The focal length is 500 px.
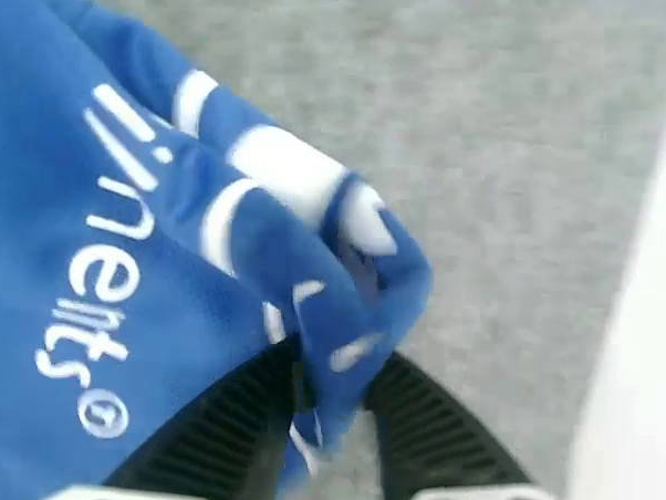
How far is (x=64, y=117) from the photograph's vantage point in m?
0.119

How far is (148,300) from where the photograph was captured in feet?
0.454

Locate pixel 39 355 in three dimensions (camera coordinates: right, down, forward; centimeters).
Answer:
(-7.8, 2.8, 13.6)

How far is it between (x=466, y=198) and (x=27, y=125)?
154 mm

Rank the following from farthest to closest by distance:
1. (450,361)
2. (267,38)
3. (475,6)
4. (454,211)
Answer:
(450,361) > (454,211) > (475,6) > (267,38)

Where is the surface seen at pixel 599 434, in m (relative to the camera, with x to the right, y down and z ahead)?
(0.157, 0.109, 0.290)

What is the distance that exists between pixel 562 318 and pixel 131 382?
22.3cm

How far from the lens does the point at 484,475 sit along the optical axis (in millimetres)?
81

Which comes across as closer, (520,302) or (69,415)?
(69,415)

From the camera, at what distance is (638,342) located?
267 mm

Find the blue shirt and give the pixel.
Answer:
(152, 211)

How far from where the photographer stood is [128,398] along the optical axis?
0.145m

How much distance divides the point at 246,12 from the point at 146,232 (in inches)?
2.65

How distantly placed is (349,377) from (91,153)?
0.082 m

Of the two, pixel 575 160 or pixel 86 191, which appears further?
pixel 575 160

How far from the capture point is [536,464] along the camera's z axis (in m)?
0.311

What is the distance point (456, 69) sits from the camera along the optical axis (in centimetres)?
18.2

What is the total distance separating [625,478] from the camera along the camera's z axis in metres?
0.279
